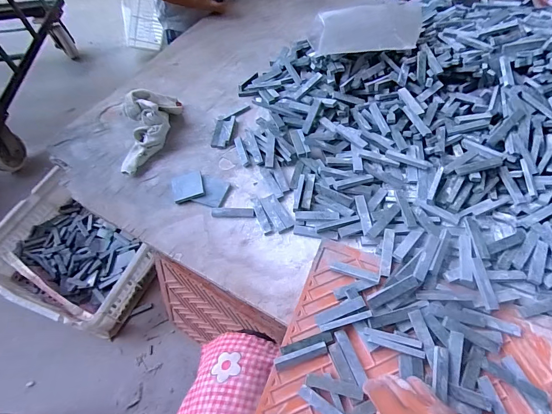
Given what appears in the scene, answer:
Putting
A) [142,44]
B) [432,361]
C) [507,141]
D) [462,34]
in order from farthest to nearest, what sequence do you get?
[142,44]
[462,34]
[507,141]
[432,361]

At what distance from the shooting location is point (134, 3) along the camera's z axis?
119.2cm

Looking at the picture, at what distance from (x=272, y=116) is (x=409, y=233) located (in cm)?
30.3

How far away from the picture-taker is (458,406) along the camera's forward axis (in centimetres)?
34.4

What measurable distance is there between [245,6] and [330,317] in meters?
0.733

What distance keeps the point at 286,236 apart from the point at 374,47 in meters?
0.362

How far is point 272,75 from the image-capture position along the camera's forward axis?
63.5cm

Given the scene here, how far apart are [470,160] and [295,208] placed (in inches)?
10.40

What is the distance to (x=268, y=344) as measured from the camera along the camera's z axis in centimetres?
45.7

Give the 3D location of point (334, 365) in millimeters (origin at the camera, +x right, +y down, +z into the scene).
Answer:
(69, 186, 383)

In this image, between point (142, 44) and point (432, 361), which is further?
point (142, 44)

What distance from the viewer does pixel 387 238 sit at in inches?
17.42

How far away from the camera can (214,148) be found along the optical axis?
1.826 ft

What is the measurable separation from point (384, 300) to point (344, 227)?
115 mm

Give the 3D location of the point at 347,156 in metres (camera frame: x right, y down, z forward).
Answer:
(0.114, -0.080, 0.517)

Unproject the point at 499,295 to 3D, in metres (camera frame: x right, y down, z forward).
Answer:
(0.273, 0.107, 0.399)

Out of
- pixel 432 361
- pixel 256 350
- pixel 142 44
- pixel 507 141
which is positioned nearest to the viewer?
pixel 432 361

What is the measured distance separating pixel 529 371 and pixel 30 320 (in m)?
0.922

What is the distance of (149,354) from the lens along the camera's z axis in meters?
0.792

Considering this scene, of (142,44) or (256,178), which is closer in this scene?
(256,178)

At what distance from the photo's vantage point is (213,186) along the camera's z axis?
0.508m

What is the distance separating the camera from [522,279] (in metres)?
0.410

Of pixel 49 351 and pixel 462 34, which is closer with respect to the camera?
pixel 462 34
